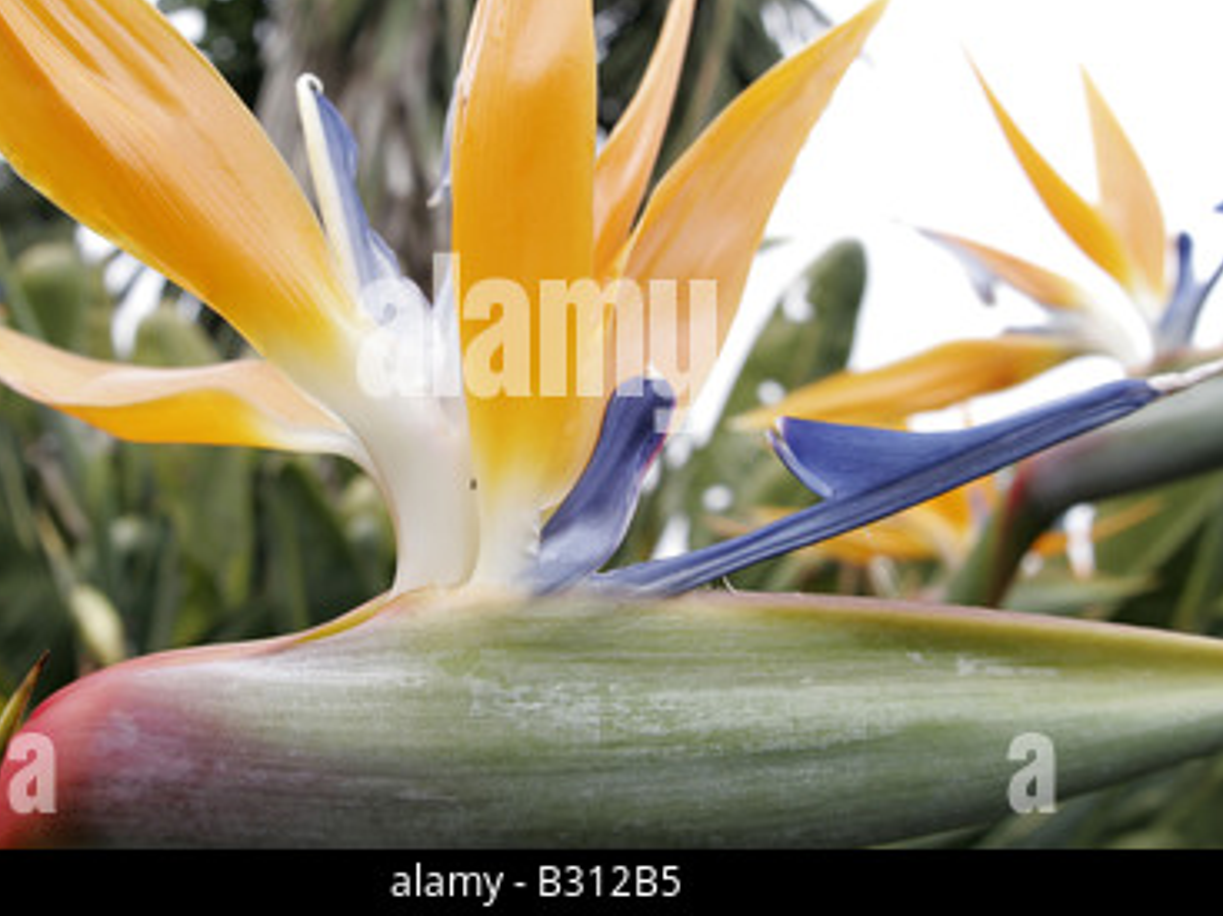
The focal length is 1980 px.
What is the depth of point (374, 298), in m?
0.35
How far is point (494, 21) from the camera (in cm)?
30.8
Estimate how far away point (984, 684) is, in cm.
27.5
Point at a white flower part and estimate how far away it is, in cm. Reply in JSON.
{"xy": [1201, 371], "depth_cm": 31.1}
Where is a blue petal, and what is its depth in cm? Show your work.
Pixel: (884, 481)
Endpoints: (591, 581), (1158, 388)
Size in the image = √((1158 - 591)² + (581 - 388)²) = 599 px
Real size ≈ 9.1 cm
Depth = focal length · real size / size in the image = 1980 · 9.1 / 599 = 30.1 cm
